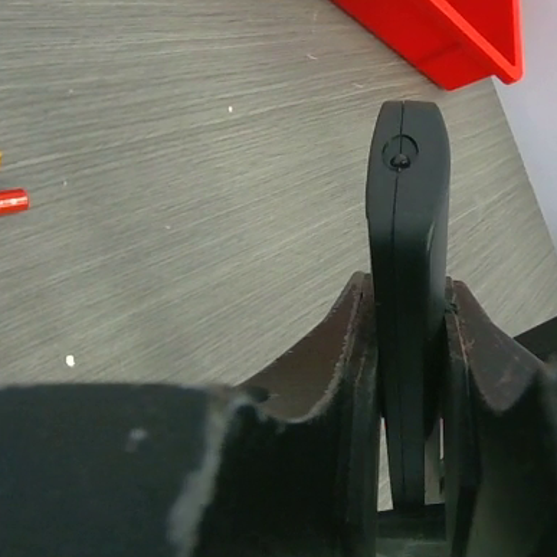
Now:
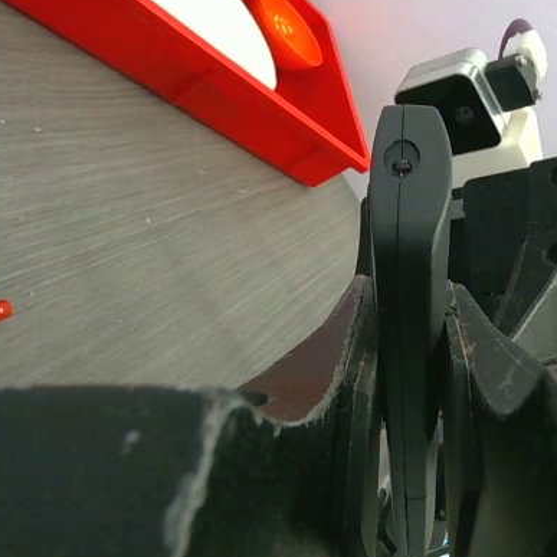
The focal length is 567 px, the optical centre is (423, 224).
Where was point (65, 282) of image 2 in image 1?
[109, 174]
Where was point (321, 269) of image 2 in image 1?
hidden
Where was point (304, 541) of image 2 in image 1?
on the gripper
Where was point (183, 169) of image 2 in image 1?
[289, 51]
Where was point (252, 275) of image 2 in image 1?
[347, 189]
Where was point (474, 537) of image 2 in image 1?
on the gripper
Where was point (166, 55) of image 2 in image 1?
out of view
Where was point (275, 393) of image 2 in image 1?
on the gripper
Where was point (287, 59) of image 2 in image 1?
out of view
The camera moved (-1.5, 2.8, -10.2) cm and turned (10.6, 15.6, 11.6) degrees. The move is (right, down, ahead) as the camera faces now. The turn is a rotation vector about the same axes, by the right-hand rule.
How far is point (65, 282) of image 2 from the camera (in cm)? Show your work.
Match in image 1: (109, 174)
Lens distortion: small
With the camera's turn undone = (109, 174) rotated by (-10.6, -15.6, -11.6) degrees = (-134, 378)
Shift in x = -134 - 65 = -199 px
Pixels from centre = -134 - 423 = -557 px
Depth = (focal length * move right - pixels from centre * move ahead) / shift = (567 * (-1.5) - (-557) * (-10.2)) / (-199) = (-850.5 - 5681.4) / (-199) = -6531.9 / (-199) = 32.8 cm
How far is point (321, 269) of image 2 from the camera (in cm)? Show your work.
Match in image 1: hidden, so can't triangulate
Estimated depth ≈ 59.2 cm
